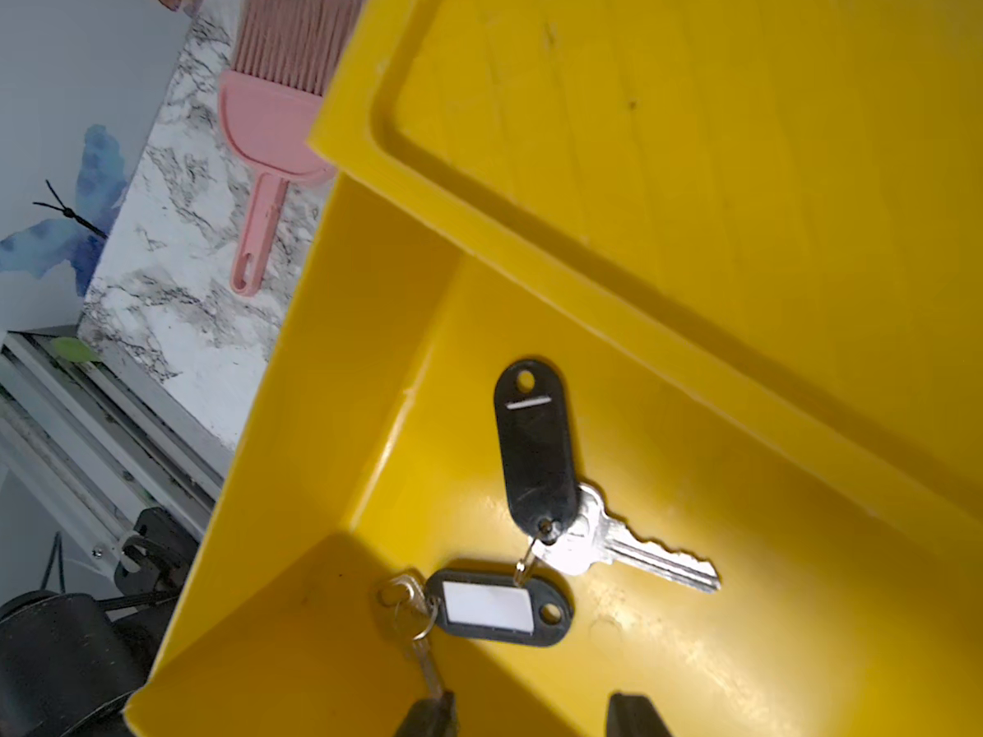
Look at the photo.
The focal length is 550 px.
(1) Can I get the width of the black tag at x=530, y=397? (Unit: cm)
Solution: 2.1 cm
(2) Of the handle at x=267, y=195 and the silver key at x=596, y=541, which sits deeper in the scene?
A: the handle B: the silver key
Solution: A
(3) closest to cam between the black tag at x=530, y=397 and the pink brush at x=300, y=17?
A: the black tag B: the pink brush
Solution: A
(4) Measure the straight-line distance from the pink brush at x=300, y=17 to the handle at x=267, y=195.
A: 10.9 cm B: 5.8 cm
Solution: A
